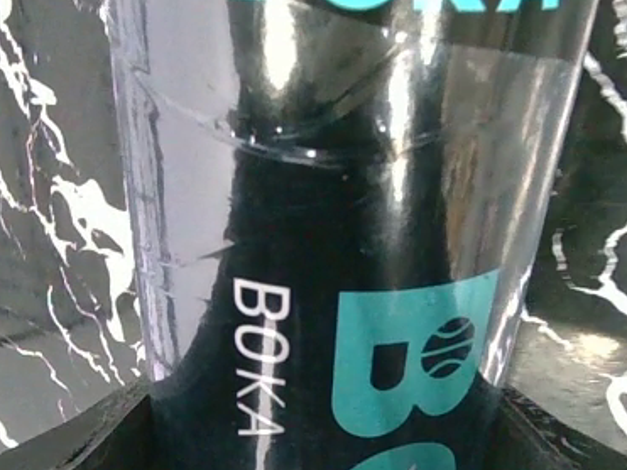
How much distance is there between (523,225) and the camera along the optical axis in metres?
0.091

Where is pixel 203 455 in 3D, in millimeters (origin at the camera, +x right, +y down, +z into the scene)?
(-17, 35, 102)

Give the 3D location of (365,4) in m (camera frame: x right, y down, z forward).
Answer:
(0.005, -0.023, 0.070)

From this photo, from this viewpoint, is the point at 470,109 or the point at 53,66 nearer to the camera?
the point at 470,109

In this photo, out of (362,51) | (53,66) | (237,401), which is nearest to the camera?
(362,51)

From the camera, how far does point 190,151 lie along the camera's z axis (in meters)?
0.082

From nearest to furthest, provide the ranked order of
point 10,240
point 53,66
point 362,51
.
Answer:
point 362,51, point 53,66, point 10,240

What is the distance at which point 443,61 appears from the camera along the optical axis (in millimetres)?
73

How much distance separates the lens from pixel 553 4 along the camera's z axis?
7.6 centimetres

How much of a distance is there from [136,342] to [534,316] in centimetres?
13.6

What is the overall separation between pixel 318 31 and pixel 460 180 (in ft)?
0.079

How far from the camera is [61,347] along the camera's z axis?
0.811ft

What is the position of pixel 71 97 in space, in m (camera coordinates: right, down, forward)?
(-0.073, -0.041, 0.206)

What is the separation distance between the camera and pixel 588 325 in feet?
0.517

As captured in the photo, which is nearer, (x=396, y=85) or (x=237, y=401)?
(x=396, y=85)

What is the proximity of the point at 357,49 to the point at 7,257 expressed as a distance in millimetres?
210

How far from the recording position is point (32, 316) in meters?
0.249

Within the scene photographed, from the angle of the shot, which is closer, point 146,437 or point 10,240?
point 146,437

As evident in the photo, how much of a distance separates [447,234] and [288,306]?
0.073 ft

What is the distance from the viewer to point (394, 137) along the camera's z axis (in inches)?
2.97

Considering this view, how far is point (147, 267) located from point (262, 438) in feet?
0.100

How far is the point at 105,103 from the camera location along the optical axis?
201 mm

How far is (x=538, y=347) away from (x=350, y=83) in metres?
0.115
